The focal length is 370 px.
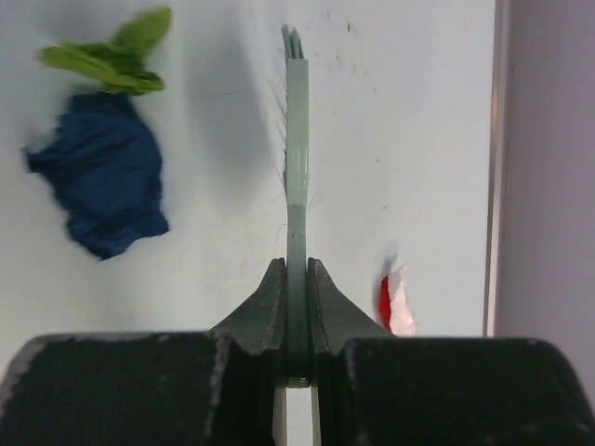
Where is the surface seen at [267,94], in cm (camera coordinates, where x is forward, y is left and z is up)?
(32.1, 3.1, 11.6)

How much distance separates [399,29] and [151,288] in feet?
1.103

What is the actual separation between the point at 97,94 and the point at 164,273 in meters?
0.154

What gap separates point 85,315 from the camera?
0.989 feet

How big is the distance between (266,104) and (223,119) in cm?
4.0

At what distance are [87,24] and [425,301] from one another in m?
0.406

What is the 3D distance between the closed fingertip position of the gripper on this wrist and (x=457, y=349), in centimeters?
11.7

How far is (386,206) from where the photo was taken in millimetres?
374

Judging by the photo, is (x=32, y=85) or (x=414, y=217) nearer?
(x=32, y=85)

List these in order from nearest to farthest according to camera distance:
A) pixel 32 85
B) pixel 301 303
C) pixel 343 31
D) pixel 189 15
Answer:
pixel 301 303 < pixel 32 85 < pixel 189 15 < pixel 343 31

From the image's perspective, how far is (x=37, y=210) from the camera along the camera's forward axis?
28.0cm

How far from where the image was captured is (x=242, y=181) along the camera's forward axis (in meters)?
0.325

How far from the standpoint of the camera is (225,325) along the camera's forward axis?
8.4 cm

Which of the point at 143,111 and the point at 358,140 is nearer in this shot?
the point at 143,111

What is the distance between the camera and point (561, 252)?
410 mm

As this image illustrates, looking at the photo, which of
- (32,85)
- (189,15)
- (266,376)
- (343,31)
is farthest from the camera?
(343,31)

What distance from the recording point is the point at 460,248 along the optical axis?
1.348 feet

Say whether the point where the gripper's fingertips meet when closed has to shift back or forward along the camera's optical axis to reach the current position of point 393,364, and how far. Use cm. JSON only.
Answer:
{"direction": "back", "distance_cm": 11.7}

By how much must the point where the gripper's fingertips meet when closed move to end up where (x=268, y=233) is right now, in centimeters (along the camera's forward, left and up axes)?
(19.0, 3.0, 0.9)

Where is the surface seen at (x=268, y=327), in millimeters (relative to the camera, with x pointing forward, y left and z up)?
(81, 7, -23)

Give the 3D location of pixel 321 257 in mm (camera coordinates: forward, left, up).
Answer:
(360, -19, -32)

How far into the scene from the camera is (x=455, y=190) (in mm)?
398

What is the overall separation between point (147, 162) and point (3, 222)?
0.115 meters

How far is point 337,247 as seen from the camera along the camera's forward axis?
364mm

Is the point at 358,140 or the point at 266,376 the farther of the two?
the point at 358,140

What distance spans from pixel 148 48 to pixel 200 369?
0.313 metres

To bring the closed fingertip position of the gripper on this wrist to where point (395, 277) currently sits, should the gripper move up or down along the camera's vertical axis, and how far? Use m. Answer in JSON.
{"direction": "down", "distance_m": 0.036}
